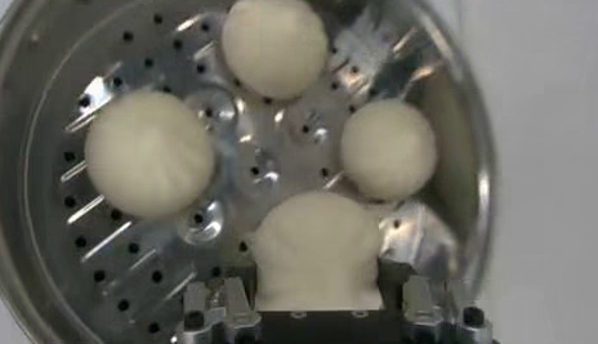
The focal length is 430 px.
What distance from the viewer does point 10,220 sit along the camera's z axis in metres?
0.209

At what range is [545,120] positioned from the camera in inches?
18.92

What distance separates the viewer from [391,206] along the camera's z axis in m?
0.311

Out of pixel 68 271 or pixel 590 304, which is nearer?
pixel 68 271

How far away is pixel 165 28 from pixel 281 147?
114 millimetres

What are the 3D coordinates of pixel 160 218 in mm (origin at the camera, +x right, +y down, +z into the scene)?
(-89, 30, 271)

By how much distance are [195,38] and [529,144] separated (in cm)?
40.3

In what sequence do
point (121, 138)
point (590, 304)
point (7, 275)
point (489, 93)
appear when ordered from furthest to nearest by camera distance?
1. point (489, 93)
2. point (590, 304)
3. point (121, 138)
4. point (7, 275)

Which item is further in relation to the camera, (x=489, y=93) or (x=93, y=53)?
(x=489, y=93)

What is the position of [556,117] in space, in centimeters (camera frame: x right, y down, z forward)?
(28.6, -6.0, 46.9)

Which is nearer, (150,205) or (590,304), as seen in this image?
(150,205)

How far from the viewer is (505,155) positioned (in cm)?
52.5

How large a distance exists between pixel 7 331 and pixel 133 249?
0.187m

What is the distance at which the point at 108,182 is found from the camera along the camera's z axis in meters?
0.236

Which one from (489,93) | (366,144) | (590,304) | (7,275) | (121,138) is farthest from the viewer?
(489,93)

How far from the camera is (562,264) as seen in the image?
0.441 meters

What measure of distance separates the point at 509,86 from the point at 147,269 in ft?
1.552

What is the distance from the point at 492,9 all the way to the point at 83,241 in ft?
1.797

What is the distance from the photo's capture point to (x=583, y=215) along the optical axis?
0.432 metres

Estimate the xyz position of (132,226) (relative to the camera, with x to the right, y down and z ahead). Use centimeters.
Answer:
(-10.5, 3.4, 26.6)

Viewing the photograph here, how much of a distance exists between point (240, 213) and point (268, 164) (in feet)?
0.132

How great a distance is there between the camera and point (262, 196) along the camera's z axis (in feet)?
0.966

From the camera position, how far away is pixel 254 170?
0.298 metres
